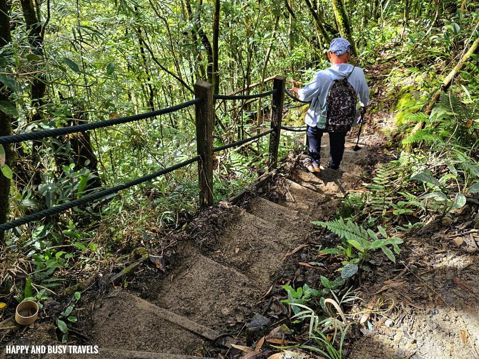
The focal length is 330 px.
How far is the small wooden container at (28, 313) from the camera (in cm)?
197.0
